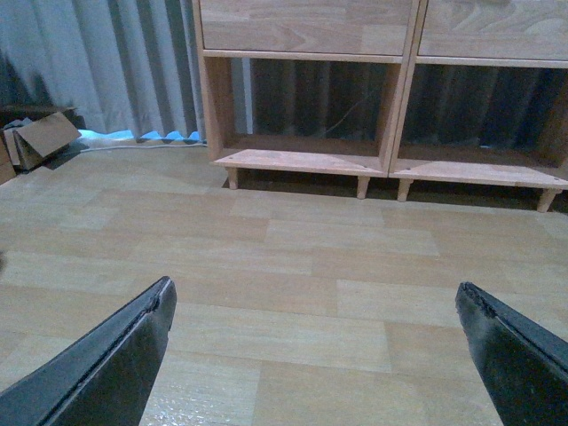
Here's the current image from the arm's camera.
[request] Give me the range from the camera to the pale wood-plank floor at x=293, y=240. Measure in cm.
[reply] 102.4 centimetres
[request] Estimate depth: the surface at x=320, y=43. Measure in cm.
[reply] 96.2 centimetres
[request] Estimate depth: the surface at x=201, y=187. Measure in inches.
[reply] 51.0 inches
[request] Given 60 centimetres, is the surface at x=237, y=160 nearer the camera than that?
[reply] no
